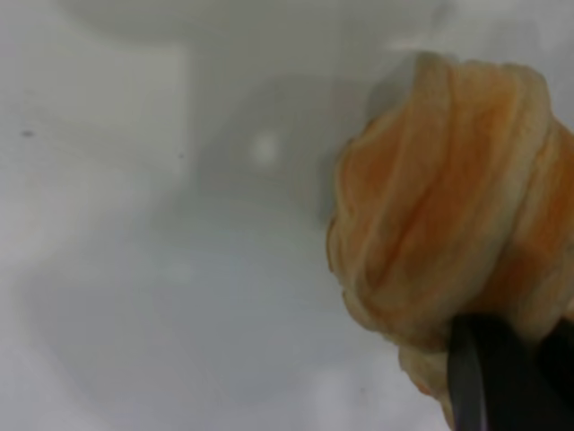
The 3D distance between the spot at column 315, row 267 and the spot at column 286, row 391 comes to 4.5 cm.
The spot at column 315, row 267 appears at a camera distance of 16.9 cm.
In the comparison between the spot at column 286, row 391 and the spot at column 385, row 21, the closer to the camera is the spot at column 385, row 21.
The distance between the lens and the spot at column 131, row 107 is 14.4 cm.
